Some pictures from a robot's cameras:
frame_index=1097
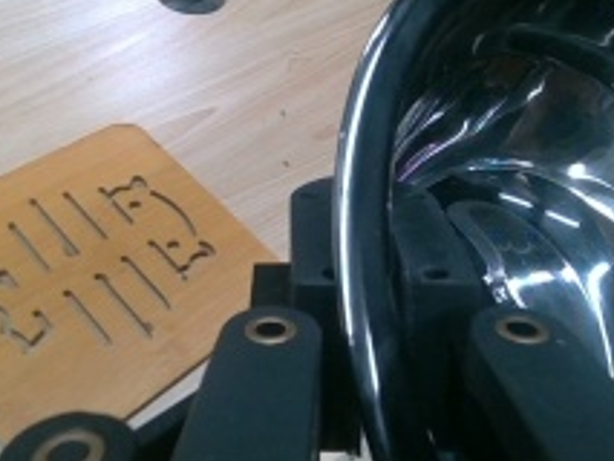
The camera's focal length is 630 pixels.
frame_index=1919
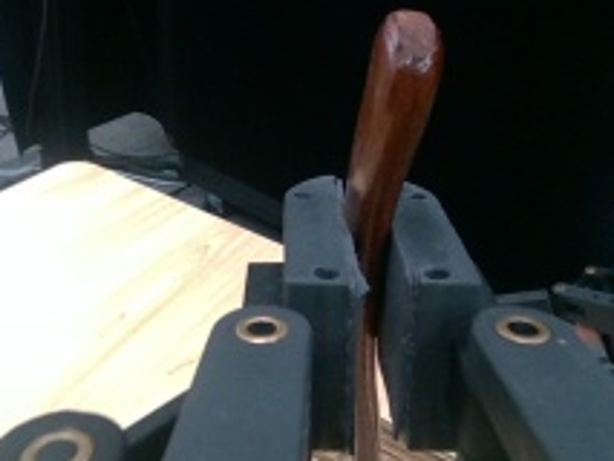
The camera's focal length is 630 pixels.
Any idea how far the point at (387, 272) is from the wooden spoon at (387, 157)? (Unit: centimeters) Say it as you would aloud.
Two centimetres
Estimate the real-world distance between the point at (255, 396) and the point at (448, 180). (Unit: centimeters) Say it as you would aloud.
One hundred twelve centimetres
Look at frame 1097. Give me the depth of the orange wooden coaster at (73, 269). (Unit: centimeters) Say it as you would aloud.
Twenty-eight centimetres
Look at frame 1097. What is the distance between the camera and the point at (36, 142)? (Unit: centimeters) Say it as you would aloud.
Thirty-three centimetres
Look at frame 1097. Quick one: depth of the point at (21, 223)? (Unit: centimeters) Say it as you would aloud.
Twenty-nine centimetres
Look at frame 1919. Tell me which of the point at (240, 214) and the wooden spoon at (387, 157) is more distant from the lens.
The point at (240, 214)
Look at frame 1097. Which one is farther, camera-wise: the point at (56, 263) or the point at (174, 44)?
The point at (174, 44)
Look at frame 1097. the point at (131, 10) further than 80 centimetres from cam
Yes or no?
No
